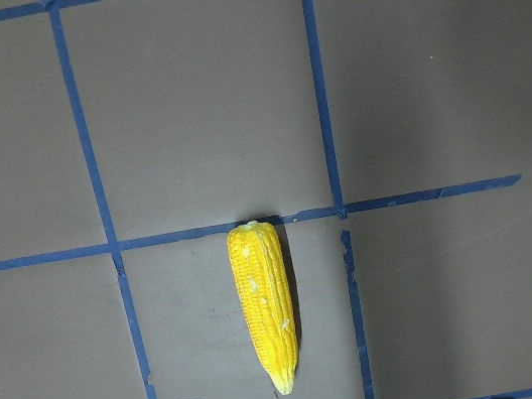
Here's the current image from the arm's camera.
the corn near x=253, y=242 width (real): 4.8 cm
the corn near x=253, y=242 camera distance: 44.3 cm
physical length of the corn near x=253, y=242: 18.6 cm
